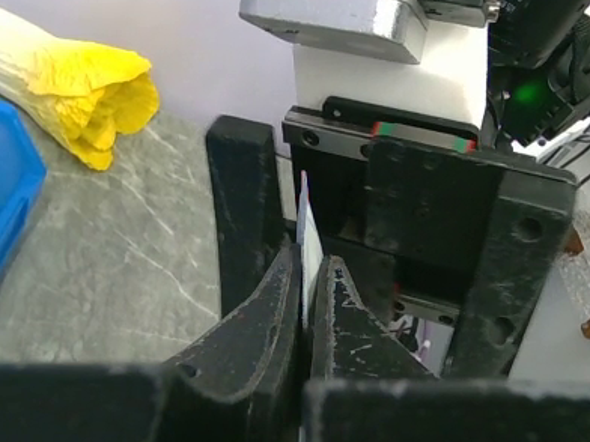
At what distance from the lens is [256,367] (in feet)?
0.265

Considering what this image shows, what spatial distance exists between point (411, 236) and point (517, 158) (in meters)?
0.044

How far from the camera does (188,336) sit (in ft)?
1.813

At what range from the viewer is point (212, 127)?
0.600 ft

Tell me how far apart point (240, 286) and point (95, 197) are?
45.3cm

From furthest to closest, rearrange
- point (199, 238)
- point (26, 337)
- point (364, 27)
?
point (199, 238)
point (26, 337)
point (364, 27)

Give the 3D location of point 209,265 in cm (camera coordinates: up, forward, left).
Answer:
(-4.5, 61.7, 8.6)

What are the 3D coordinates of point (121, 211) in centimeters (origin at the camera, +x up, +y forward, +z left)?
(1.0, 61.3, 17.5)

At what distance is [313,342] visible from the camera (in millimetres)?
93

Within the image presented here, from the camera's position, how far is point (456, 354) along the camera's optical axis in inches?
6.97

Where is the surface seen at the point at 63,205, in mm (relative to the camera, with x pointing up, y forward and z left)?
(16, 587, 223)

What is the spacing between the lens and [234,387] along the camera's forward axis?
0.236ft

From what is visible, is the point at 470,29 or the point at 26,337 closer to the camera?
the point at 470,29

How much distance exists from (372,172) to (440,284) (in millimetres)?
65

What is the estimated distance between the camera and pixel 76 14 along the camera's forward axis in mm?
700

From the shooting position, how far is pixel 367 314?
102mm

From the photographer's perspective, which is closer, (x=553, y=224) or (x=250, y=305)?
(x=250, y=305)

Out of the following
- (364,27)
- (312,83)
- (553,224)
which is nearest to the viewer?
(364,27)

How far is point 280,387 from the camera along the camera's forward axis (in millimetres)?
75

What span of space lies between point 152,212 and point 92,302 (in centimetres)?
12.9

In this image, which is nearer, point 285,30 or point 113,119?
point 285,30

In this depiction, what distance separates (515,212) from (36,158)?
46.1 centimetres

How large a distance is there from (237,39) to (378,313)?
0.556 metres
